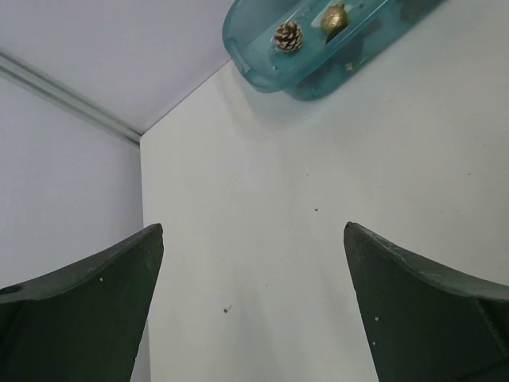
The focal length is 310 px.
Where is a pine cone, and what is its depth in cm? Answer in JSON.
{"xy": [288, 36], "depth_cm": 46.2}
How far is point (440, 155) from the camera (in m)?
0.31
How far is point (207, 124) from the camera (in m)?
0.56
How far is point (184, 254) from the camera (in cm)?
47.8
